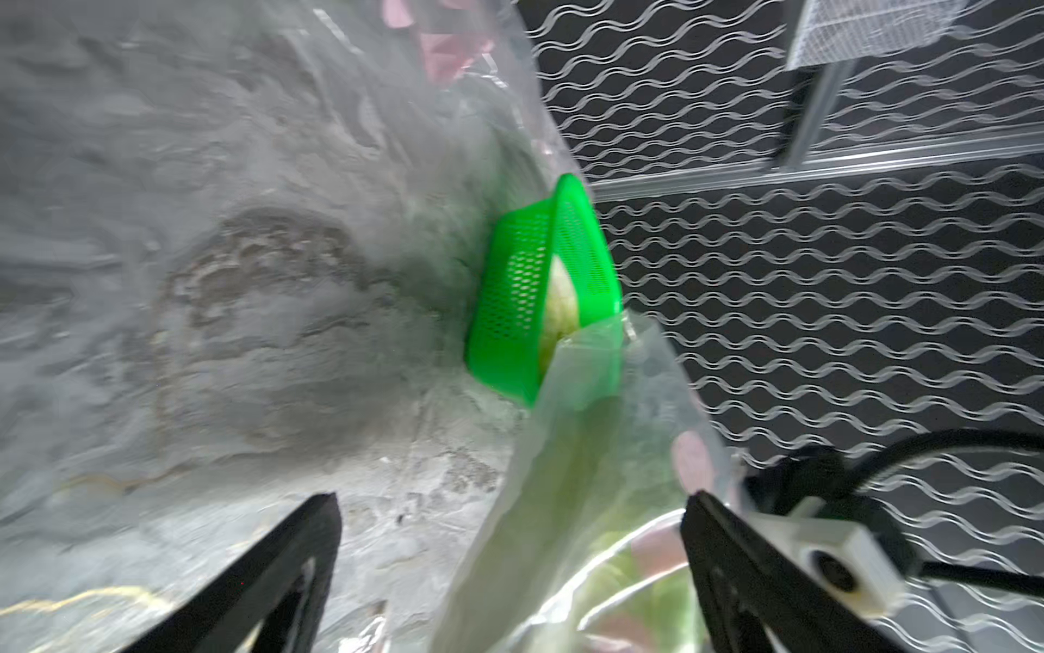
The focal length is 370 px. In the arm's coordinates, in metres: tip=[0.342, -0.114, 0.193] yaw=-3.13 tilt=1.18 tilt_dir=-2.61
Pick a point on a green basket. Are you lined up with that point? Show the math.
Green basket: pixel (552, 227)
Going straight down, the gripper lands at: (169, 426)
Error right in the picture ≈ 0.256 m
Error up in the picture ≈ 0.129 m
Picture right, in the arm's axes = (cos(yaw), sin(yaw)) = (cos(-3.13), sin(-3.13)) = (-1.000, -0.012)
Picture up, in the arm's axes = (-sin(yaw), cos(yaw)) = (0.012, -1.000)
Move = error right · picture right + error up · picture up = 0.256 · (-1.000, -0.012) + 0.129 · (0.012, -1.000) = (-0.254, -0.132) m
New position = tip + move = (0.342, -0.114) + (-0.254, -0.132) = (0.088, -0.246) m
Length of the move = √((-0.254)² + (-0.132)²) = 0.286 m
Lined up (within 0.02 m)? 0.286 ≥ 0.02, so no
